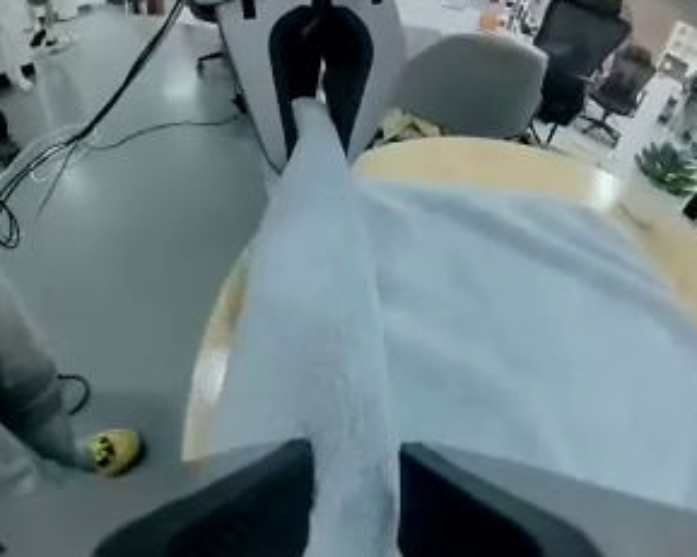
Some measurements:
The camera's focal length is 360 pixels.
Query: Which is at a greater distance from the camera, the surface at (x=194, y=210) or the surface at (x=100, y=88)?
Result: The surface at (x=100, y=88)
Query: i need the depth for the surface at (x=247, y=218)
Measure in cm.
Result: 143 cm
Query: Which sits further from the lens, the surface at (x=186, y=213) or the surface at (x=100, y=396)?
Result: The surface at (x=186, y=213)
Query: Who is nearer to the camera, the surface at (x=478, y=22) or the surface at (x=686, y=129)?
Result: The surface at (x=478, y=22)
